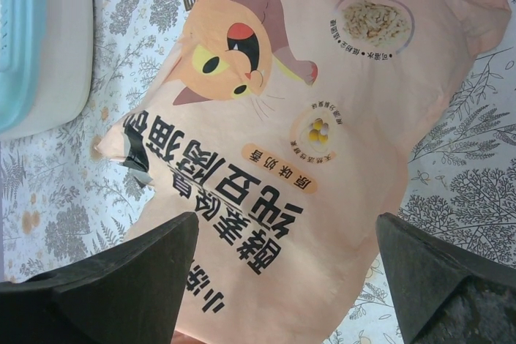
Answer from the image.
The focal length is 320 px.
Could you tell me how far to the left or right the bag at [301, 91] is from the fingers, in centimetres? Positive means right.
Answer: 0.9
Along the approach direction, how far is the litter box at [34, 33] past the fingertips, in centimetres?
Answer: 30.5
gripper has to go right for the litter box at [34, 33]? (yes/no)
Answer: no
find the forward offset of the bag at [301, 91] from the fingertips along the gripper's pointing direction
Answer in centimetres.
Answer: 8.9
